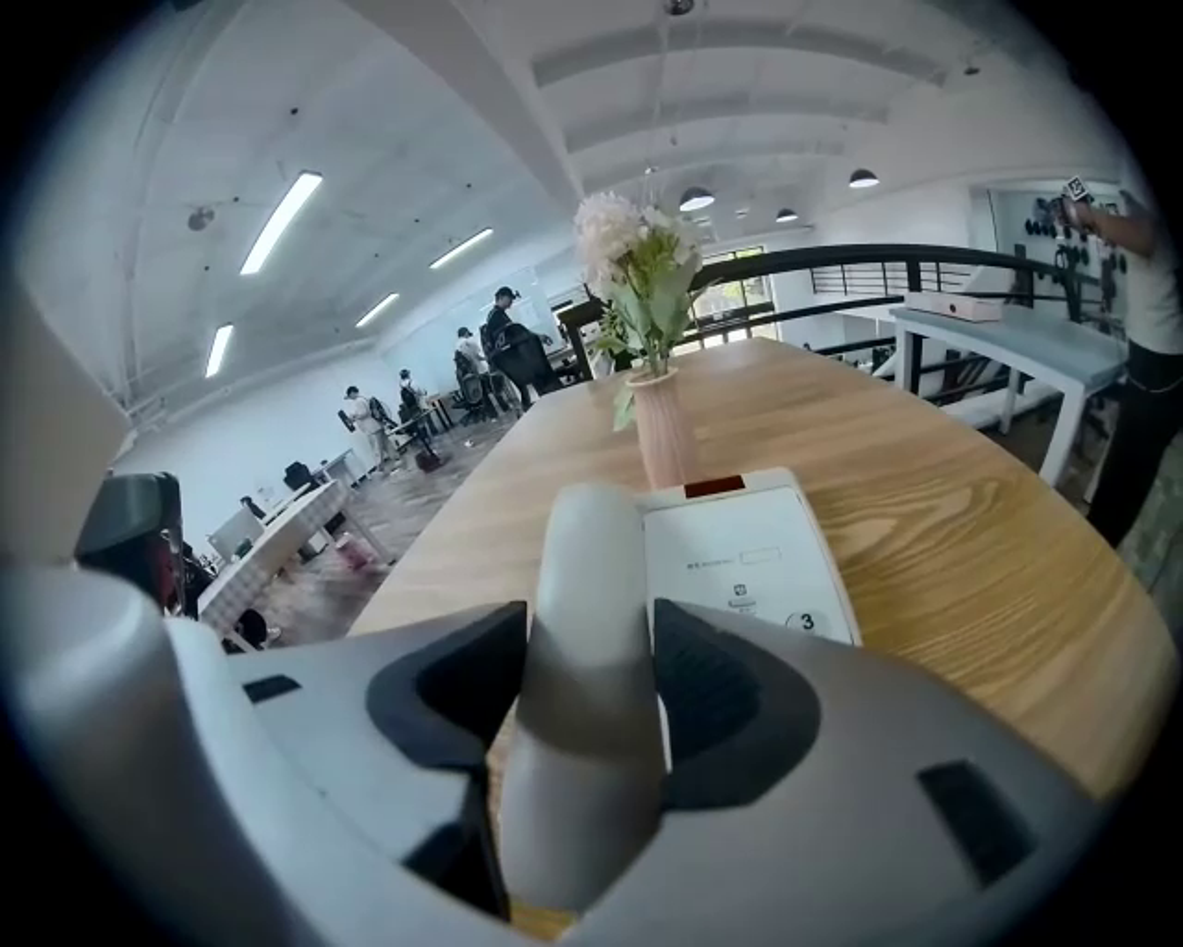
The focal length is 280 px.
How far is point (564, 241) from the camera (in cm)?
421.5
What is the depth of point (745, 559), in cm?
13.4
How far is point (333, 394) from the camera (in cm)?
408.6
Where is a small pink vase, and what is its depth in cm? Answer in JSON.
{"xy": [662, 426], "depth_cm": 23.6}
